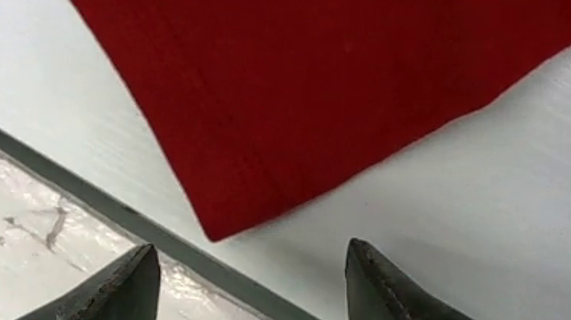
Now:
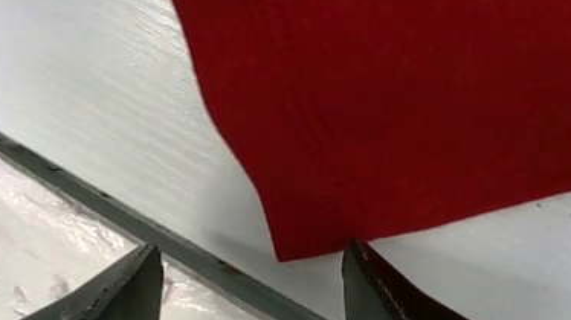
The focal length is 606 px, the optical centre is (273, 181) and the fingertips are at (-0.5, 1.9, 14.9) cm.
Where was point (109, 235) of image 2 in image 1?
[13, 171]
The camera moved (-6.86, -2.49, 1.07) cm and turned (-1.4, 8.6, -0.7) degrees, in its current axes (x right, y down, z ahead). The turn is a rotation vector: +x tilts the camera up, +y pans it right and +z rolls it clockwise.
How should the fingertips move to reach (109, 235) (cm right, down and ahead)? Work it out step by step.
In image 1: (13, 171)
Lens distortion: small
With the camera's turn undone = (13, 171) rotated by (1.4, -8.6, 0.7) degrees = (-103, 151)
Shift in x = -103 - 109 = -212 px
Pixels from centre = -103 - 273 = -376 px
Depth = (focal length × move right - pixels from centre × move ahead) / shift = (606 × (-6.86) - (-376) × 1.07) / (-212) = (-4157.16 - (-402.32)) / (-212) = -3754.84 / (-212) = 17.7 cm
Right of the camera = (x - centre x) × depth / focal length = (109 - 273) × 17.7 / 606 = -4.8 cm
Down from the camera = (y - centre y) × depth / focal length = (235 - 181) × 17.7 / 606 = 1.6 cm
From the fingertips = (right, down, depth) - fingertips = (-4.8, 1.6, 17.7) - (-0.5, 1.9, 14.9) = (-4.3, -0.3, 2.8) cm
Between the fingers? no
